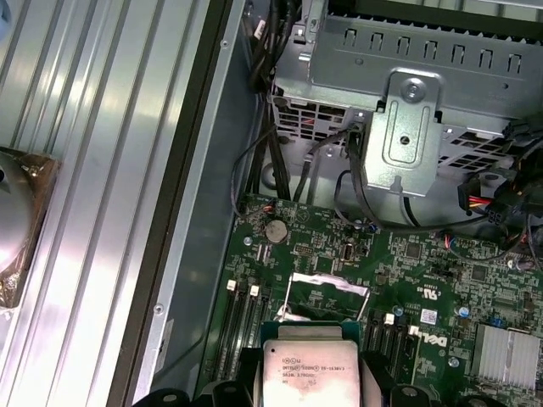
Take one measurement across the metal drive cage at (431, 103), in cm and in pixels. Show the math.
Physical size ~ 17.2 cm
Edges: (274, 83), (527, 116)
Size in the image = sqrt((527 - 274)**2 + (116 - 83)**2) = 255 px
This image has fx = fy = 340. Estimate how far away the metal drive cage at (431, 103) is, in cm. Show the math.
Distance = focal length * physical size / size in the image = 340 * 17.2 / 255 = 22.9 cm
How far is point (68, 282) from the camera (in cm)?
33.8
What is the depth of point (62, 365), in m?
0.33
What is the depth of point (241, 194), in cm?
31.0
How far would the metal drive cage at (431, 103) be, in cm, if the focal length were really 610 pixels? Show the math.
Distance = focal length * physical size / size in the image = 610 * 17.2 / 255 = 41.1 cm
